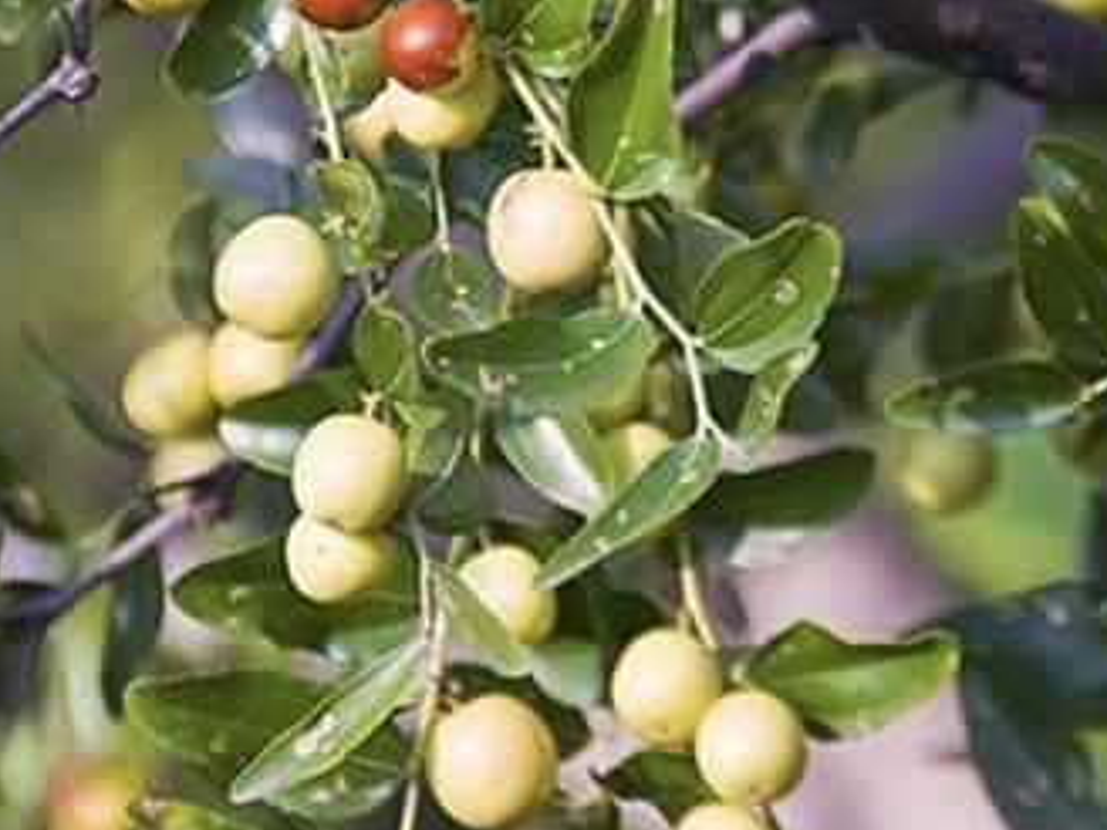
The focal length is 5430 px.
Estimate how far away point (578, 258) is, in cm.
70.1
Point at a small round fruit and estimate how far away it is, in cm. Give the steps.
Pixel: (491, 764)
Edge pixels: (464, 828), (518, 700)
Span in the image = √((518 - 464)² + (828 - 700)²) = 139 px
Real span ≈ 1.9 cm
Depth = focal length · real span / span in the image = 5430 · 1.9 / 139 = 74.2 cm
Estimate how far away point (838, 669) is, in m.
0.76
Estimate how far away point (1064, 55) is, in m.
0.82
